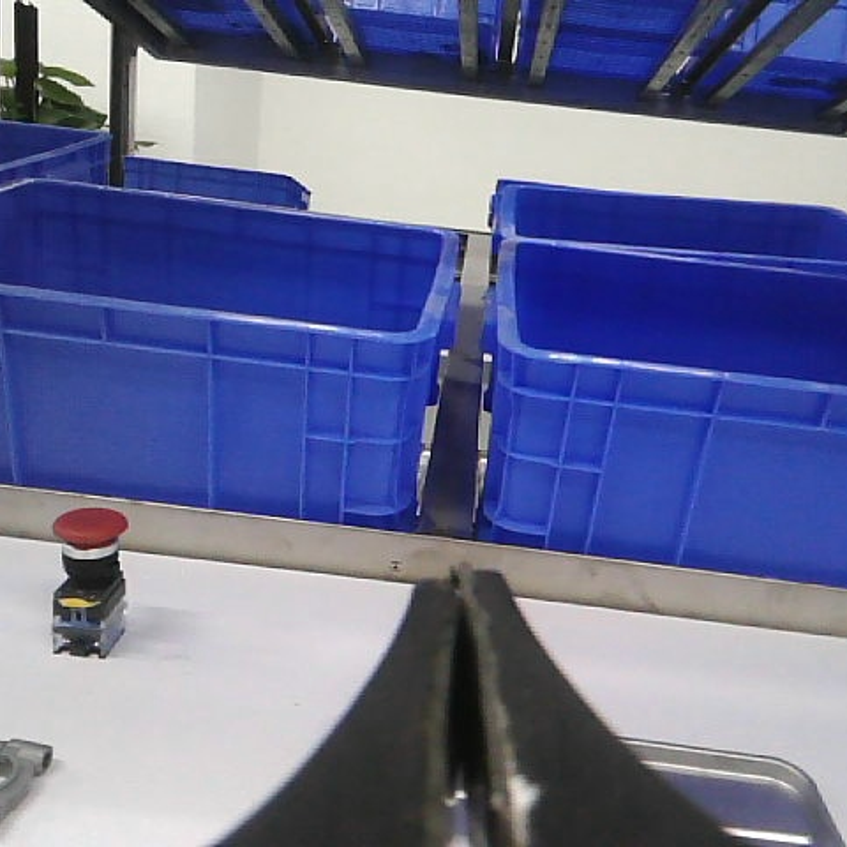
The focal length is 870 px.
(1) how far to the silver tray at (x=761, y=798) from the fingertips
Measure in millimeters.
Solution: 383
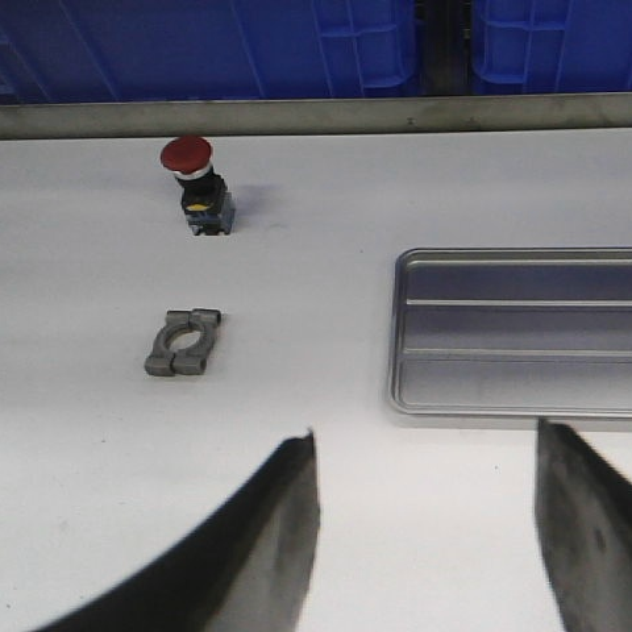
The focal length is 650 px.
(2) how far to the silver tray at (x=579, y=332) from the fingertips
Measure in millimeters.
Solution: 361
